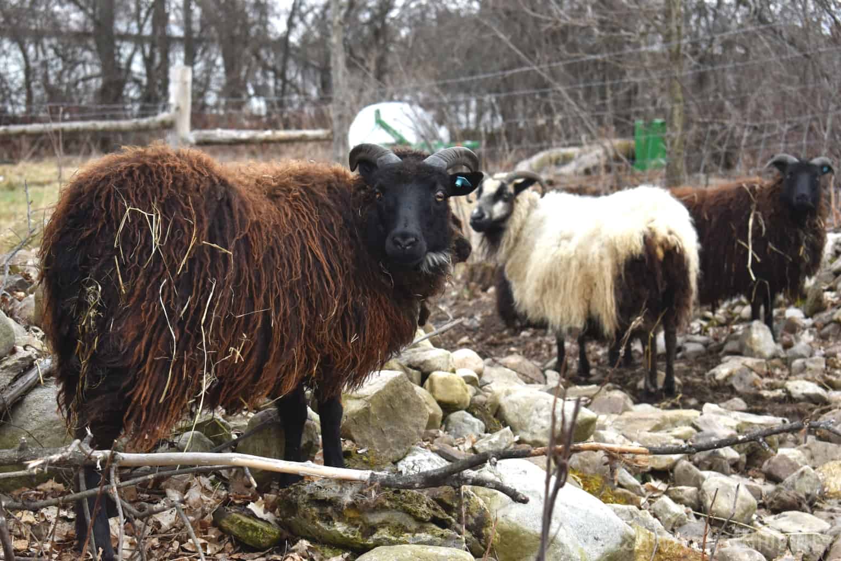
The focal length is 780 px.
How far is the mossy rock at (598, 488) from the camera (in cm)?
515.2
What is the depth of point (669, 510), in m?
5.027
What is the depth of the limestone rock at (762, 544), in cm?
464.1
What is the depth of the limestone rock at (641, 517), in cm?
468.4
